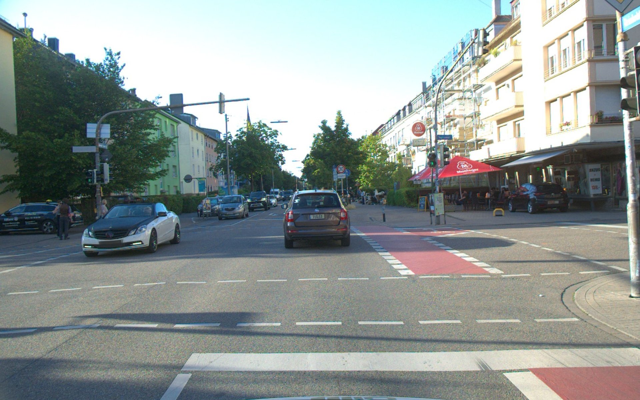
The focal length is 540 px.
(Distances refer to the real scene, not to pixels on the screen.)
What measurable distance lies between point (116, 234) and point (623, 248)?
12.2 m

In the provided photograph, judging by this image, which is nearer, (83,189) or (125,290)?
(125,290)

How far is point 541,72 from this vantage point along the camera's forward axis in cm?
2892

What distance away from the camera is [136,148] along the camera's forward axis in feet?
104

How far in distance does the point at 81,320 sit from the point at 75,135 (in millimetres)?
25412

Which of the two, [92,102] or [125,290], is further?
[92,102]

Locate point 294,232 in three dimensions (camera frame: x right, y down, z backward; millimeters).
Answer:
(-730, 809, -12934)

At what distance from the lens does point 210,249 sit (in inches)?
566

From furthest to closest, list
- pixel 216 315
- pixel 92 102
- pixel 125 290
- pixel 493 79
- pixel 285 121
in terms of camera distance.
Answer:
pixel 285 121
pixel 493 79
pixel 92 102
pixel 125 290
pixel 216 315

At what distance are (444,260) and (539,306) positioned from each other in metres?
4.13

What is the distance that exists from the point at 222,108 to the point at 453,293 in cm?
1871

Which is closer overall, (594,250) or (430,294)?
(430,294)

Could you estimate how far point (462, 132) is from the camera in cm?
4538

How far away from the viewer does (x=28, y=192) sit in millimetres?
31084

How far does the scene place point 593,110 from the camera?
24.1 meters

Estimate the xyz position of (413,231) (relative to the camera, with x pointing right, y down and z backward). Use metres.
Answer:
(2.99, 1.12, -18.14)

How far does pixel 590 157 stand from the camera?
27172 millimetres

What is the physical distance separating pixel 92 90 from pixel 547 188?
24891 mm

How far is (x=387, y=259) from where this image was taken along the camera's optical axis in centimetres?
1122

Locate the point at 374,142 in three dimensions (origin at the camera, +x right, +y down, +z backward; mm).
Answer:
(6890, -7255, -75858)

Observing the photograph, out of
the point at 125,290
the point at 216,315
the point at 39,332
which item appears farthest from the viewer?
the point at 125,290

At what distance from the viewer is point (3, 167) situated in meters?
33.0

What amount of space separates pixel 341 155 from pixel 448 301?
36034 mm
